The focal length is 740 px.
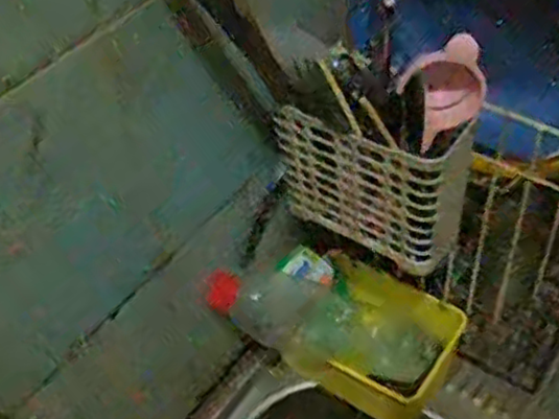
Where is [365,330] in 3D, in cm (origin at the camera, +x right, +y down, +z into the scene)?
(8.4, 11.8, 71.8)

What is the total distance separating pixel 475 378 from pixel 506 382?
0.03 metres

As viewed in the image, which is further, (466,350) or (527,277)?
(466,350)

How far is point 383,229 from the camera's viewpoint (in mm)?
556

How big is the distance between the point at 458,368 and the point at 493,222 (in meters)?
0.17

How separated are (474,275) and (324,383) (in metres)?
0.18

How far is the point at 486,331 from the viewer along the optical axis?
676 millimetres

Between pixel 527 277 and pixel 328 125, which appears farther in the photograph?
pixel 527 277

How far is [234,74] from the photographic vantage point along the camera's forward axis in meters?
0.54

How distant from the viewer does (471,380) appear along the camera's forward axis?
2.289 feet

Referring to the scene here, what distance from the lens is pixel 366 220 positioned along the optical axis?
1.842 feet

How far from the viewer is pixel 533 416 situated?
2.217ft

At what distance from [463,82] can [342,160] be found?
0.10 metres

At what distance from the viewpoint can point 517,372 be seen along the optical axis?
679 millimetres

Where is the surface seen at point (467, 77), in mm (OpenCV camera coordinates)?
(126, -88, 483)

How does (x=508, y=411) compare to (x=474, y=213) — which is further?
(x=508, y=411)

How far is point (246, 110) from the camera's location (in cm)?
55.7

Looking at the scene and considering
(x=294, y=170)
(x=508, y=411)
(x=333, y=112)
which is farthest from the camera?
(x=508, y=411)

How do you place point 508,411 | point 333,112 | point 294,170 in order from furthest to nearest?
point 508,411 → point 294,170 → point 333,112

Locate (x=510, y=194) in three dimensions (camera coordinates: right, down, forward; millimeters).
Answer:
(186, -12, 583)

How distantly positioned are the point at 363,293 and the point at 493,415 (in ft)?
0.55

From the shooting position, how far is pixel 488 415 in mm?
686
